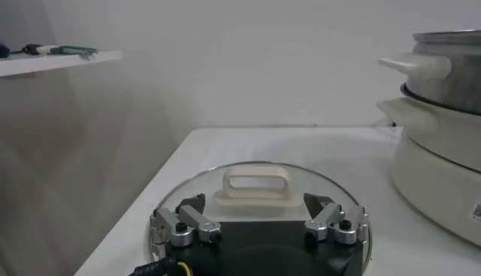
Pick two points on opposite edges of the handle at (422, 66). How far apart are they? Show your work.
Actual span ≈ 8.2 cm
Endpoints: (378, 63), (450, 69)
Span in pixels = √((450 - 378)² + (69 - 63)²) = 72 px
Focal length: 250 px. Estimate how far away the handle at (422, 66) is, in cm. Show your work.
Depth = focal length × actual span / span in pixels = 250 × 8.2 / 72 = 28.5 cm
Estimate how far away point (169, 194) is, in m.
0.40
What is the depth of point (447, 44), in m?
0.25
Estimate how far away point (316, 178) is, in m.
0.41
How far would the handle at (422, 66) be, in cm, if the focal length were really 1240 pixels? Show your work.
Depth = focal length × actual span / span in pixels = 1240 × 8.2 / 72 = 141.2 cm
